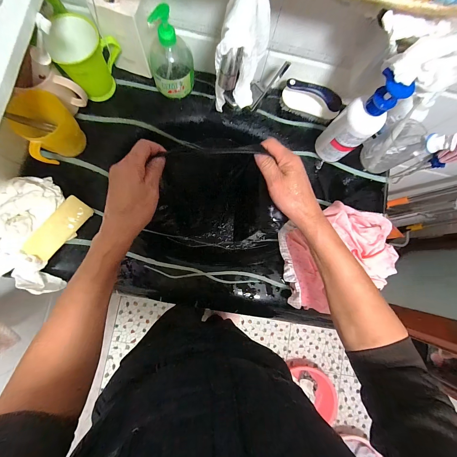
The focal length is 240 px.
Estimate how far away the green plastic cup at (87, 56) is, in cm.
47.8
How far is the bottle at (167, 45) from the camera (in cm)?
47.0
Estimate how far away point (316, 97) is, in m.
0.515
